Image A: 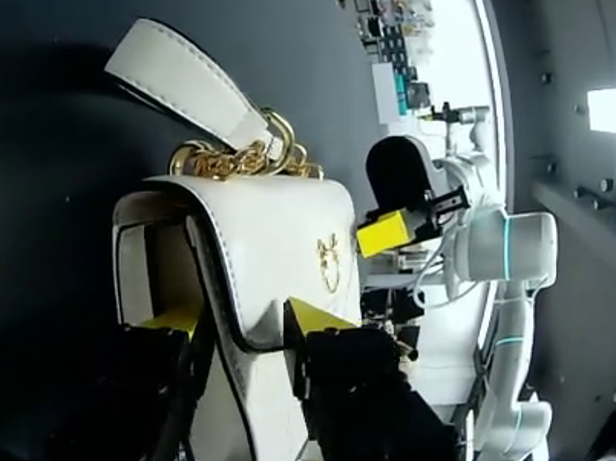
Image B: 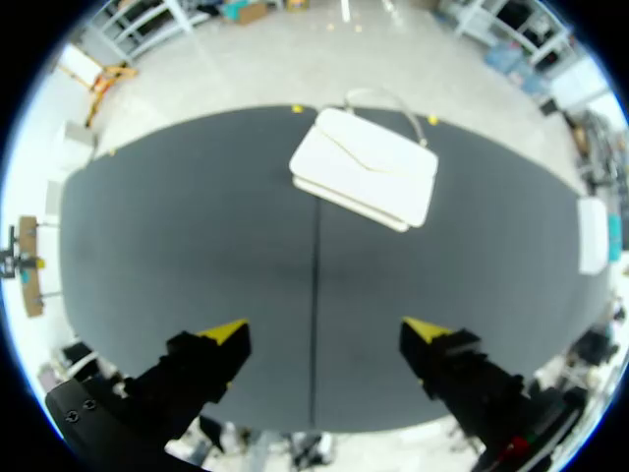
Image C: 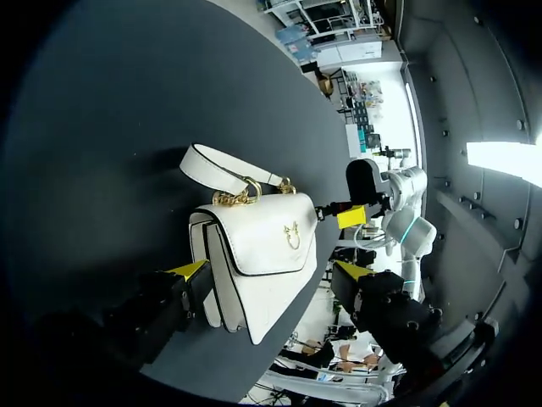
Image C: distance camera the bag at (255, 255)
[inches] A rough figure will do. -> 6
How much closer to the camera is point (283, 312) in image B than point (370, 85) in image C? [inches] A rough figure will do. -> 142
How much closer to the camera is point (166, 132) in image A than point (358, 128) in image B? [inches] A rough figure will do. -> 5
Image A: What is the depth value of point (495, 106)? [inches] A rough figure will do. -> 180
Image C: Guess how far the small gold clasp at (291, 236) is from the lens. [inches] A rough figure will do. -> 8
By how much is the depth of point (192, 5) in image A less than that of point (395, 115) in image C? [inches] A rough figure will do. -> 147
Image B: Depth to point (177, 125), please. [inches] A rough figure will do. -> 13
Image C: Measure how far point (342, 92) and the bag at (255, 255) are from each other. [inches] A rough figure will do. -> 223
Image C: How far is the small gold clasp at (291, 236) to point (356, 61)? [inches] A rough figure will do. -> 204
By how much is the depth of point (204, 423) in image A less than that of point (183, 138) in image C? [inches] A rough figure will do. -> 2
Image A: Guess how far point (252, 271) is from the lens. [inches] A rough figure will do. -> 4
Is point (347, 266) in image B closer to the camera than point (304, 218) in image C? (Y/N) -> N
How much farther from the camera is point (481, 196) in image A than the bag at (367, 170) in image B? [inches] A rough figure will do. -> 6
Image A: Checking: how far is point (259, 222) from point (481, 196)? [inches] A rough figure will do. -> 16
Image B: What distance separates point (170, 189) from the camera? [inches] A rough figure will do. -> 13
